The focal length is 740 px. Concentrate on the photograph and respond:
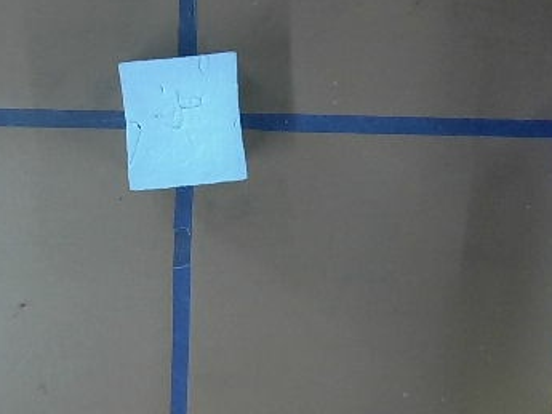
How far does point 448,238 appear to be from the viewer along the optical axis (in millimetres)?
445

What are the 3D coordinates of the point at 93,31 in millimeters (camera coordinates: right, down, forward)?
(-98, -95, 398)

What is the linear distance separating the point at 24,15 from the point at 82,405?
228mm

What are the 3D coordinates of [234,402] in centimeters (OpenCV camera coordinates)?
(-2.5, 11.8, 44.7)

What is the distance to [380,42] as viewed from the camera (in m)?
0.419

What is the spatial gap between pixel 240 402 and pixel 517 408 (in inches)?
6.67

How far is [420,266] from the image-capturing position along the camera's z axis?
1.462 ft

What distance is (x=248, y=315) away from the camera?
438 mm

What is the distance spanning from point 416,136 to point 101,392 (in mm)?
237

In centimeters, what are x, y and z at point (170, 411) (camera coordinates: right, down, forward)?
(-6.4, 12.4, 44.3)

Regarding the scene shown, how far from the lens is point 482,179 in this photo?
44.1 centimetres

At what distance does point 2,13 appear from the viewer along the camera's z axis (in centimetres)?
39.0

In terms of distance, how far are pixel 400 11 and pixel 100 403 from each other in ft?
0.929

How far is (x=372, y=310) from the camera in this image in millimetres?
447

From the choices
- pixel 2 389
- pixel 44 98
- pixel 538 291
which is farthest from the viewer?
pixel 538 291

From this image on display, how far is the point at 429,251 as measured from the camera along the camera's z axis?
445 millimetres

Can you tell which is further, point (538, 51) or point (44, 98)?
point (538, 51)

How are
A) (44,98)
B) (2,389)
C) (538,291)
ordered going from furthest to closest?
(538,291) > (2,389) > (44,98)

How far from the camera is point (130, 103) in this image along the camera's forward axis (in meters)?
0.350

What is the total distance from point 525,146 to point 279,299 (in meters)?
0.164

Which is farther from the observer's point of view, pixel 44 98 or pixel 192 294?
pixel 192 294

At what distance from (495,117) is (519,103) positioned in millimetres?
15

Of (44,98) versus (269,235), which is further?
(269,235)
